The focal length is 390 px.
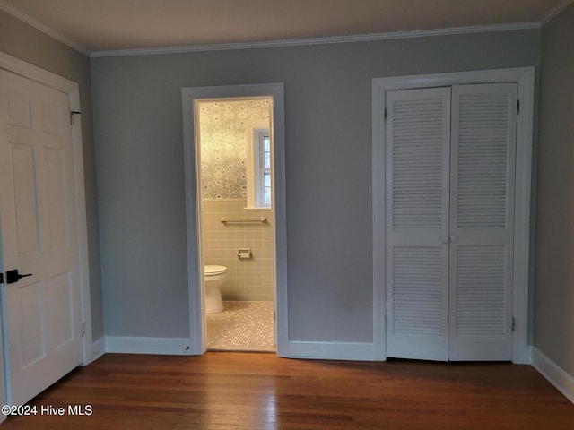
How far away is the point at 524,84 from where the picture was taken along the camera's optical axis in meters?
2.71

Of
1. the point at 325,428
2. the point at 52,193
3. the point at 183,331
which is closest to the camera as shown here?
the point at 325,428

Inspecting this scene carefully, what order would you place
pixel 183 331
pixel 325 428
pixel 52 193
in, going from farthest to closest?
1. pixel 183 331
2. pixel 52 193
3. pixel 325 428

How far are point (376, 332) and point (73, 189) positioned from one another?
97.6 inches

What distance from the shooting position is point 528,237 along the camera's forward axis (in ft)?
9.10

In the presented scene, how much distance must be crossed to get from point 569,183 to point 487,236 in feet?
2.00

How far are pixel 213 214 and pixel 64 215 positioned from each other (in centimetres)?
197

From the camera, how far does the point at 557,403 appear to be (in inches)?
92.5

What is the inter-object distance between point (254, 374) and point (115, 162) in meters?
1.95

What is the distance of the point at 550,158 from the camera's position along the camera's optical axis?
2.59 meters

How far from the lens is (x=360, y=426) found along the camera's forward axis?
2170mm

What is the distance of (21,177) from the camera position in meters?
2.38

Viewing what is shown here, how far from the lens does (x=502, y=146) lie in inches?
108

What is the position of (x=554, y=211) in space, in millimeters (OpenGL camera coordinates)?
(1739, 20, -2543)

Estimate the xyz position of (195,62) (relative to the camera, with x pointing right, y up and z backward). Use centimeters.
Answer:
(-70, 117, -299)

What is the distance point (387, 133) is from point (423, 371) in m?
1.73

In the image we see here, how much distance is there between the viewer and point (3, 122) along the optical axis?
7.34 ft

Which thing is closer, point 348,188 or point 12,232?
point 12,232

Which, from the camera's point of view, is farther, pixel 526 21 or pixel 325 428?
pixel 526 21

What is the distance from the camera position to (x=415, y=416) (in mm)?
2258

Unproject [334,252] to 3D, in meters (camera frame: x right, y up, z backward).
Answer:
(0.36, -0.28, -2.96)

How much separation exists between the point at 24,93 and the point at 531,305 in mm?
3670

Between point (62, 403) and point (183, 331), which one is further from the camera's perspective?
point (183, 331)
